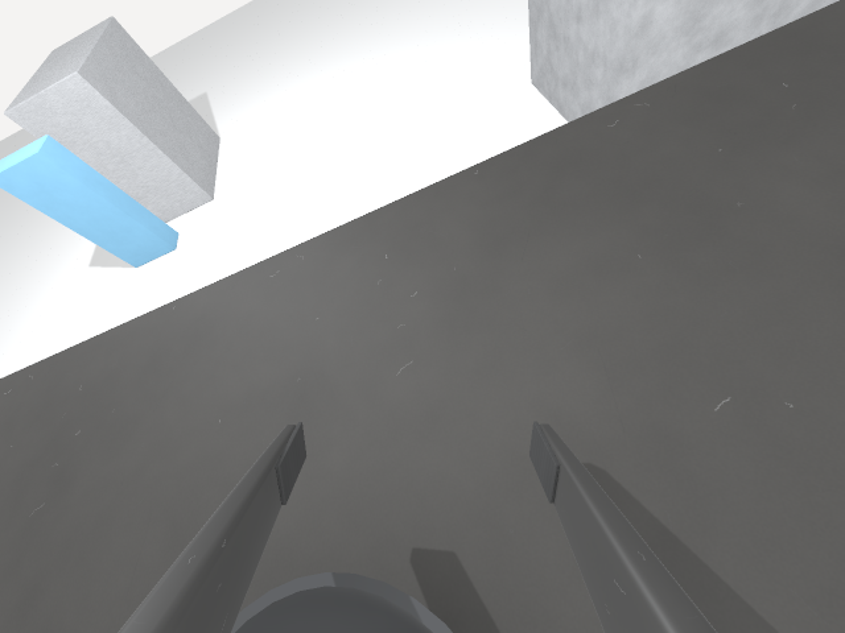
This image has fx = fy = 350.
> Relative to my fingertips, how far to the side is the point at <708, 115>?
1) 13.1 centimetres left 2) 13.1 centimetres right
2
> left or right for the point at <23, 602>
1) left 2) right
1
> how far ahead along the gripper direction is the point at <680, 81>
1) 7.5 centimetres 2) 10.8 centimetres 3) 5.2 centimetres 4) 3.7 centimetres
2
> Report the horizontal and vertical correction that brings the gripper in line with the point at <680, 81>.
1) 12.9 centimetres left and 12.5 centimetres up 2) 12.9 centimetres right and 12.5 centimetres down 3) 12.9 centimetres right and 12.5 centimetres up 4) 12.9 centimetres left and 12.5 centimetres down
3
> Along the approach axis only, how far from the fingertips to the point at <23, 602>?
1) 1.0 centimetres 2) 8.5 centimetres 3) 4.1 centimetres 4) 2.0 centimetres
1
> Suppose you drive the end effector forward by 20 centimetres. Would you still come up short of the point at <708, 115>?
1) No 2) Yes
1
